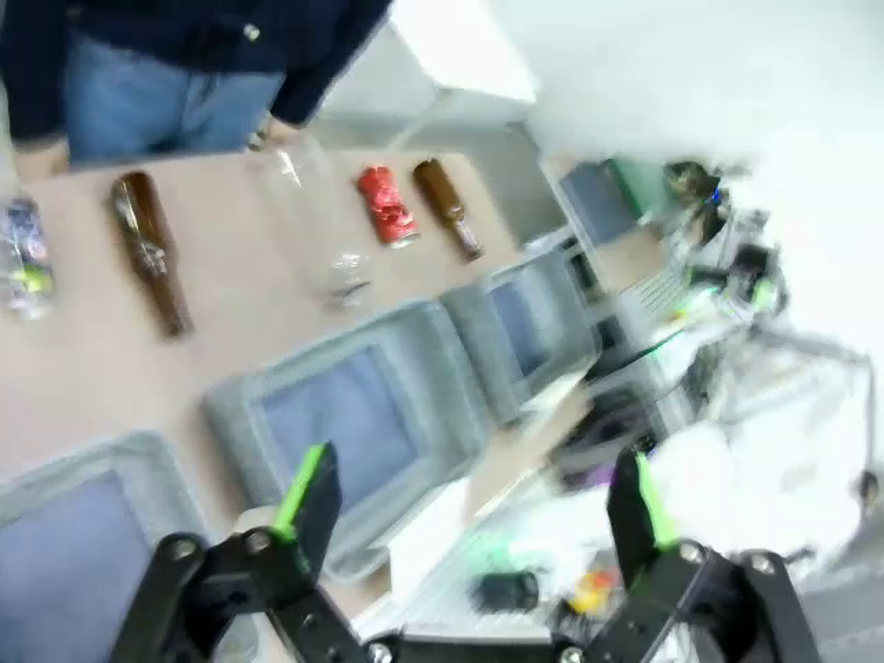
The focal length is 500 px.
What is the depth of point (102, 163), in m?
0.560
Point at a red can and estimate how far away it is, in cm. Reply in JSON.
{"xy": [387, 205], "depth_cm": 73.6}
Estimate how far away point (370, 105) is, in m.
2.294
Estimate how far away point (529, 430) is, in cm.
83.4
